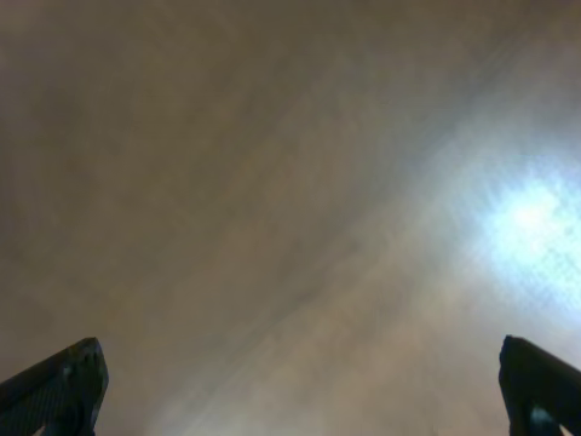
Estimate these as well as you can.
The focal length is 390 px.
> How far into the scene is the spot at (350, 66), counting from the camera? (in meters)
Approx. 0.269 m
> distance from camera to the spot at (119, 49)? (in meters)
Approx. 0.261 m
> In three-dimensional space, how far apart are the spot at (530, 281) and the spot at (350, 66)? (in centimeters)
Approx. 21.7 cm
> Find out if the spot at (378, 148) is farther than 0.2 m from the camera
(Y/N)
Y
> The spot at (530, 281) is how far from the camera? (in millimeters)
Approx. 306 mm
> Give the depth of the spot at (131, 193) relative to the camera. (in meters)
Approx. 0.282 m
